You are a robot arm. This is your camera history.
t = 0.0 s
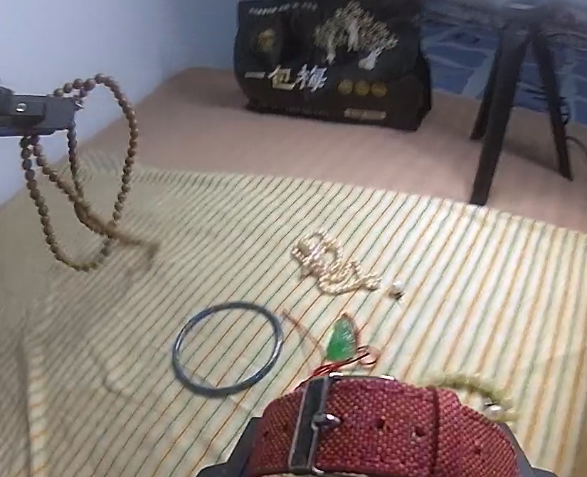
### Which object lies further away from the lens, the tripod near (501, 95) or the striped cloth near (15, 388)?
the tripod

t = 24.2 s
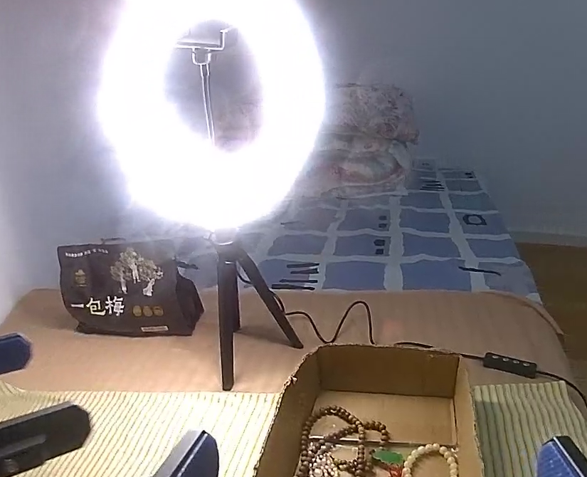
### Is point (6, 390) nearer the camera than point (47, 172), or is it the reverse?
point (6, 390)

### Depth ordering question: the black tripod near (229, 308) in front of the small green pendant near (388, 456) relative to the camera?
no

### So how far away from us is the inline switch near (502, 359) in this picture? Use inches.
19.1 inches

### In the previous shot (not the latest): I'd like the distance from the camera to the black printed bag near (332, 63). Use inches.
18.5 inches

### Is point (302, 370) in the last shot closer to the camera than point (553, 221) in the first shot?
no

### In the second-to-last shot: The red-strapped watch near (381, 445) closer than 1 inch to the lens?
no

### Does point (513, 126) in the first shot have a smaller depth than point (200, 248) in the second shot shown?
yes

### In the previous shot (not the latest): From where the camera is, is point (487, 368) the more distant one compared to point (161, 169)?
no

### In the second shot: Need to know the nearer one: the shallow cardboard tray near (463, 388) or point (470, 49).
the shallow cardboard tray near (463, 388)

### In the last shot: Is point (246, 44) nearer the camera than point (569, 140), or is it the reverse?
point (246, 44)

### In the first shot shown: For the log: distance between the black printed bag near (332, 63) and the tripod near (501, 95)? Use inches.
8.3 inches

